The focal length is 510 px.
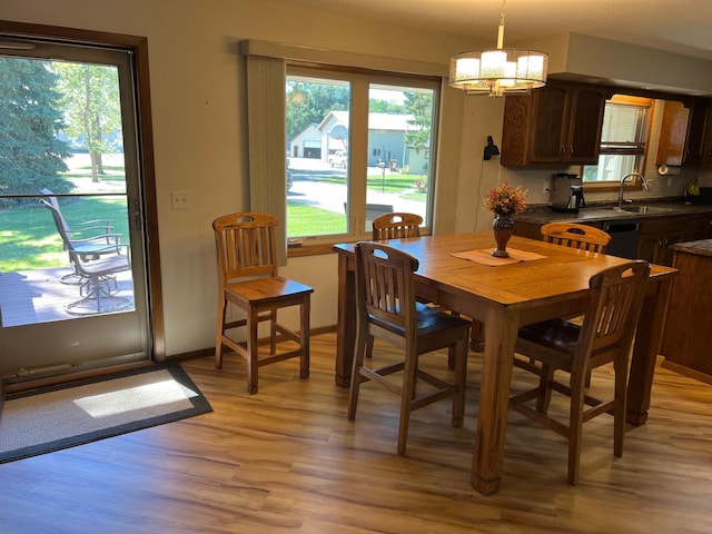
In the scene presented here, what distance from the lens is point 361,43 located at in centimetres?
371

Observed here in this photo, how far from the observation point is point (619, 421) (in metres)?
2.46

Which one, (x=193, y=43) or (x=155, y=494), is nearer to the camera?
(x=155, y=494)

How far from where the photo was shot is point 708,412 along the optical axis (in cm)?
298

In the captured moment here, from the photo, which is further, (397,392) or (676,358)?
(676,358)

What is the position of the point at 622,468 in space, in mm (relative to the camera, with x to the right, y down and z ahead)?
(1277, 967, 2434)

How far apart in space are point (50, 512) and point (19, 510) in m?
0.13

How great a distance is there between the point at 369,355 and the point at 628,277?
6.17 feet

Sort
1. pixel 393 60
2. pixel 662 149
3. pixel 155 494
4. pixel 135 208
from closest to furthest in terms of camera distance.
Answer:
pixel 155 494 → pixel 135 208 → pixel 393 60 → pixel 662 149

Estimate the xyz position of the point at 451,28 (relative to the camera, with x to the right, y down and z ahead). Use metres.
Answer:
(0.74, -1.86, 3.95)

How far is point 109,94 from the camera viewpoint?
3010 mm

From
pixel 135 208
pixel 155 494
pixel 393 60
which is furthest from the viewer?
pixel 393 60

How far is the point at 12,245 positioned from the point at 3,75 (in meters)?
0.92

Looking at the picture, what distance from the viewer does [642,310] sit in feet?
8.85

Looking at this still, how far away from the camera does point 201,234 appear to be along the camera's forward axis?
11.1 ft

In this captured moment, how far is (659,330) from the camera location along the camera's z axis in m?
2.65

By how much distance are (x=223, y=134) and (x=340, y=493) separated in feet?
7.62

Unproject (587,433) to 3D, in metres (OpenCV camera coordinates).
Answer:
(1.25, 0.89, 2.73)

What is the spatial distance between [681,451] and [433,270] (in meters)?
1.58

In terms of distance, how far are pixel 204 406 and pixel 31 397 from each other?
1.00 meters

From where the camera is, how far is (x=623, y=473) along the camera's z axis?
2.40 metres

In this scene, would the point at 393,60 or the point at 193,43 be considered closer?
the point at 193,43

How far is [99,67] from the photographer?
2957 mm
